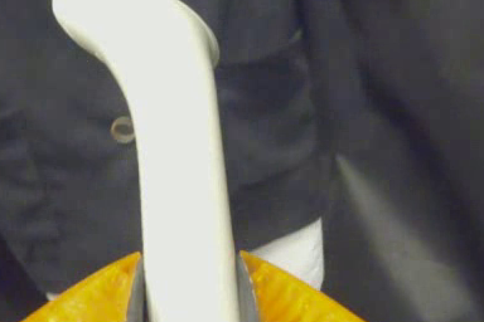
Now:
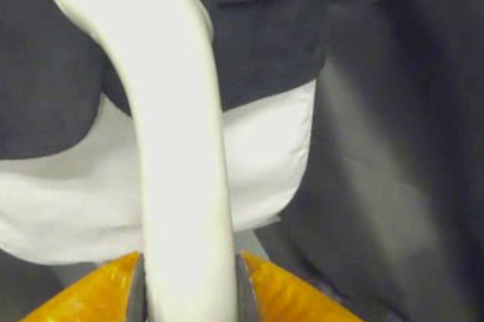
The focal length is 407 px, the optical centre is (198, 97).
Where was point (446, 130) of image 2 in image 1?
[459, 215]
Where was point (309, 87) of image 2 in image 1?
[317, 223]
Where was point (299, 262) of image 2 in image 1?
out of view
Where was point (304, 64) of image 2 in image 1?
[312, 202]
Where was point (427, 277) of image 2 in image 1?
out of view
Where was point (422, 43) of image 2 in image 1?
[426, 147]
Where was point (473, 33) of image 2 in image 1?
[464, 135]
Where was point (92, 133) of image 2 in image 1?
hidden
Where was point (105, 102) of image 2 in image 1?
hidden
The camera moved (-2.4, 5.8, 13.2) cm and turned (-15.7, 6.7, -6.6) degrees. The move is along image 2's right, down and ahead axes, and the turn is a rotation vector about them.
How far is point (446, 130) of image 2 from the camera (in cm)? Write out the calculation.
Match in image 1: (459, 215)
Lens distortion: too large to triangulate
Depth by eye ≈ 57.9 cm
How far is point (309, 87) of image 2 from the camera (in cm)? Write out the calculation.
Match in image 1: (317, 223)
Lens distortion: too large to triangulate
Depth by eye ≈ 33.9 cm
